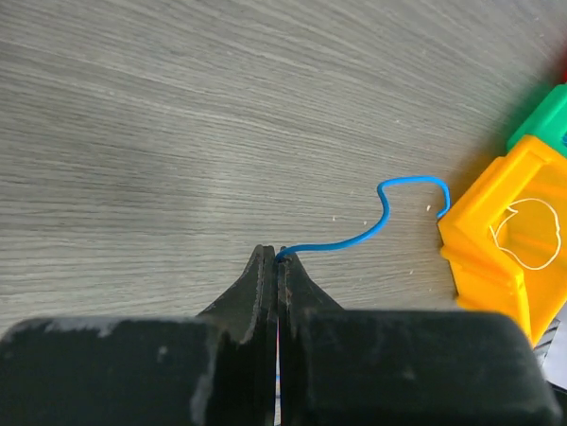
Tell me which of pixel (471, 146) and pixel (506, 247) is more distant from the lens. Pixel (506, 247), it's more distant.
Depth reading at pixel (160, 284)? 20 cm.
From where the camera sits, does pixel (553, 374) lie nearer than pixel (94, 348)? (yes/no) No
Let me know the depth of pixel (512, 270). Its depth is about 29 cm.
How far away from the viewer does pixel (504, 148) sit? Close to 38 cm.
